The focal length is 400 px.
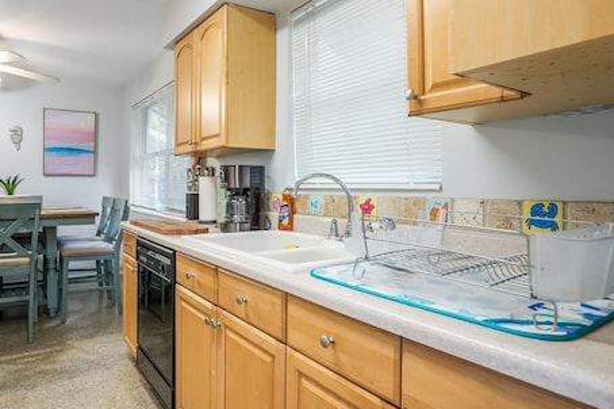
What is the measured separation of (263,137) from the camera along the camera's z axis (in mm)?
2243

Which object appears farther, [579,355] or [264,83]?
[264,83]

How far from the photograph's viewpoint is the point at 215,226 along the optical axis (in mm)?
2403

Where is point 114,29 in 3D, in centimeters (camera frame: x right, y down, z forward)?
(-162, -148, 309)

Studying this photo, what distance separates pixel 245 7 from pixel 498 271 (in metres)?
1.81

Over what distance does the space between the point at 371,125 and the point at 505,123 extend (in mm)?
581

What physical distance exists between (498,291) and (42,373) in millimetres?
2540

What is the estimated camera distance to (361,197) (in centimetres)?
178

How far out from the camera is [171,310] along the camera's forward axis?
1809 millimetres

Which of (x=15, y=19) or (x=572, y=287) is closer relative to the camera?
(x=572, y=287)

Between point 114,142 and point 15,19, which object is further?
point 114,142

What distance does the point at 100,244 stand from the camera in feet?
11.6

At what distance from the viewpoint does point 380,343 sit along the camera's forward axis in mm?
903

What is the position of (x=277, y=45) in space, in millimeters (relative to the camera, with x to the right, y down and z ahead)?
(-177, -933, 2267)

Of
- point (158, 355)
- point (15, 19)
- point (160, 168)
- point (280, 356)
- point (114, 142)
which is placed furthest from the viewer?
point (114, 142)

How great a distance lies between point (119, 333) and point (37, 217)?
1074 mm

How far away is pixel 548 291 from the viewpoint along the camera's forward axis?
731 mm

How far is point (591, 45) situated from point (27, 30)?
3.79 meters

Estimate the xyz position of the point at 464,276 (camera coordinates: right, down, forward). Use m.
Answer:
(0.39, 0.18, 1.08)

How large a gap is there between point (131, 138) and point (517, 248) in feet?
14.8

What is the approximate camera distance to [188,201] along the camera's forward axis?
2703 millimetres

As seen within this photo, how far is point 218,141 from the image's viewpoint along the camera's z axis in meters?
2.18

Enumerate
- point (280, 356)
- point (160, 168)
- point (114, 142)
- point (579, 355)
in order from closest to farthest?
point (579, 355) < point (280, 356) < point (160, 168) < point (114, 142)
